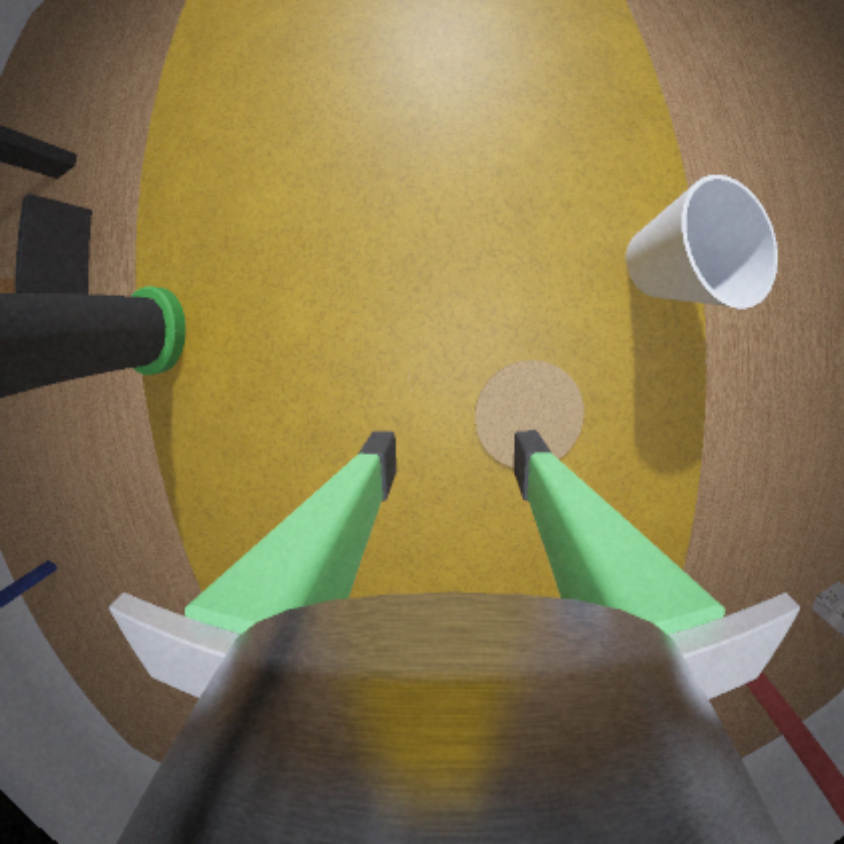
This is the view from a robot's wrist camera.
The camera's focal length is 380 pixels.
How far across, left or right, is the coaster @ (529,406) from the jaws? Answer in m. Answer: Right: 0.062m
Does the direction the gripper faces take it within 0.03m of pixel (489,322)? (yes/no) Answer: No
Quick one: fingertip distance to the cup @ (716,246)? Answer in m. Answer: 0.269m
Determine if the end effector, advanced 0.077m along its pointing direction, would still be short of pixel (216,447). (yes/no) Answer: Yes
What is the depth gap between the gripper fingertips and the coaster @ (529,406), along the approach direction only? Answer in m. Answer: 0.151m
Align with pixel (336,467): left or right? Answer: Left
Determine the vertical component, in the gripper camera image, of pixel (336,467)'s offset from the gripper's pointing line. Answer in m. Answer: Down: 0.077m
